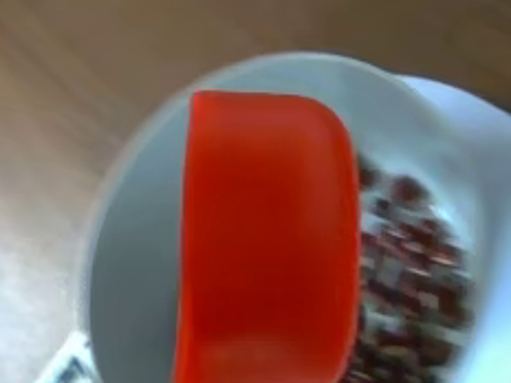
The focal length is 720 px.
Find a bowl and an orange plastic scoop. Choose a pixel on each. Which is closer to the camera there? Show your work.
Bowl: at (401, 135), depth ≈ 20.5 cm
Orange plastic scoop: at (269, 247), depth ≈ 11.4 cm
Compare the depths: 11.4 < 20.5
Closer: orange plastic scoop
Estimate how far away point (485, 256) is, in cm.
19.7
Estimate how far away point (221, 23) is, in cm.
33.9
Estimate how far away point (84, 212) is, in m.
0.35
